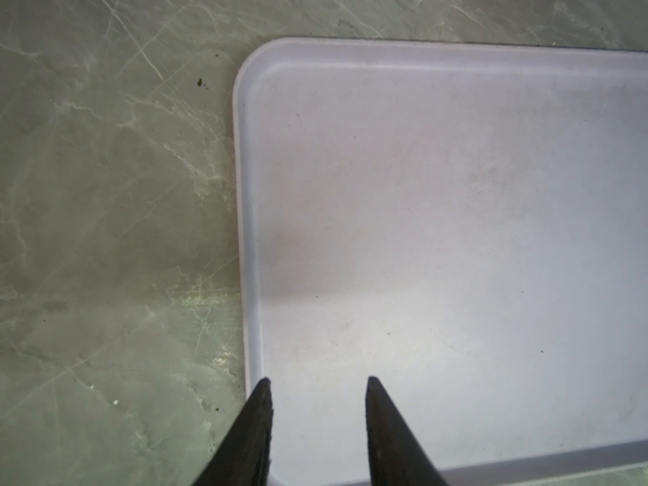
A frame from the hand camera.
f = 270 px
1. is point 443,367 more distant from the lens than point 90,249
yes
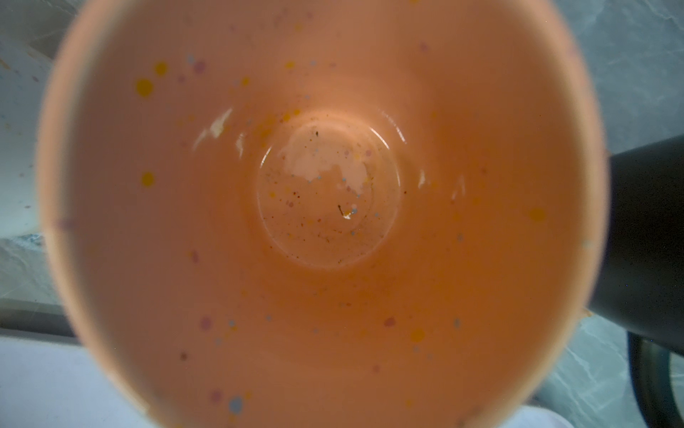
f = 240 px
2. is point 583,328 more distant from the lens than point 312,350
yes
